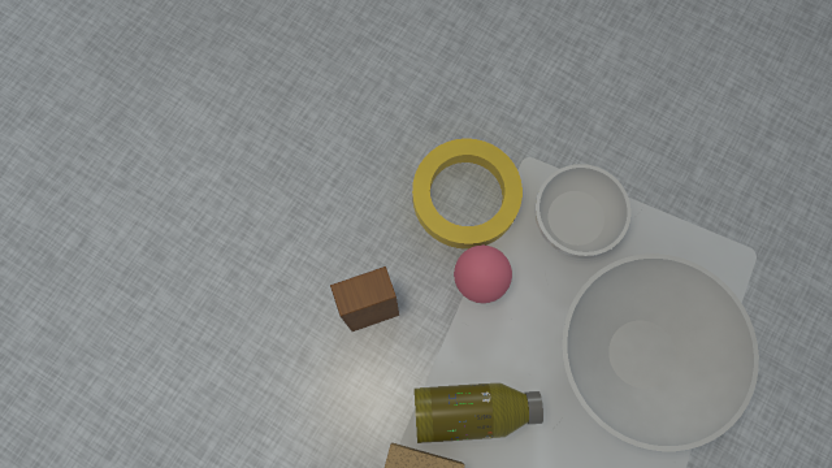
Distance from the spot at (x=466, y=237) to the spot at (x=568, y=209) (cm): 11
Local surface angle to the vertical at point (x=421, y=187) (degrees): 90
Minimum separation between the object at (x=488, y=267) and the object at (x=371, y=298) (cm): 6
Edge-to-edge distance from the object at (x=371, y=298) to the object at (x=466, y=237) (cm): 7
